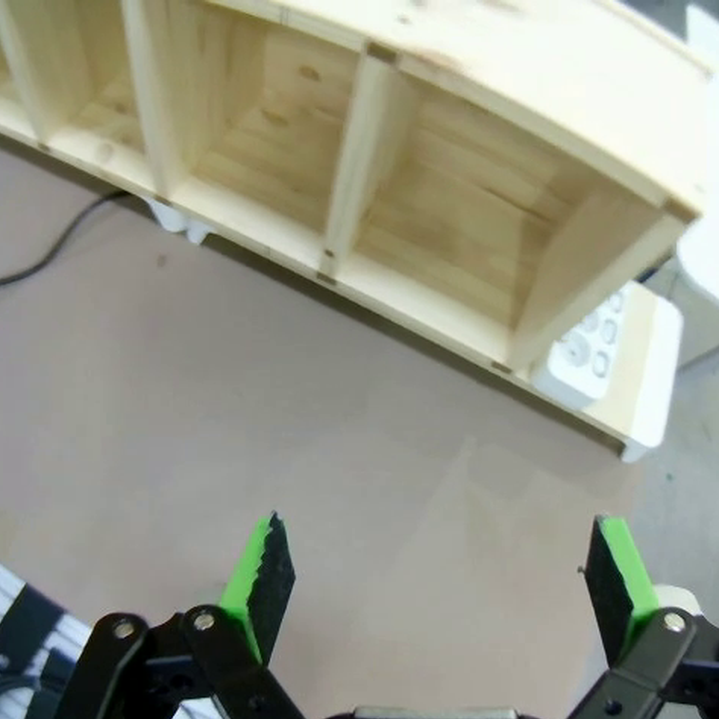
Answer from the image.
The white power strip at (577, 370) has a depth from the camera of 52.2 centimetres.
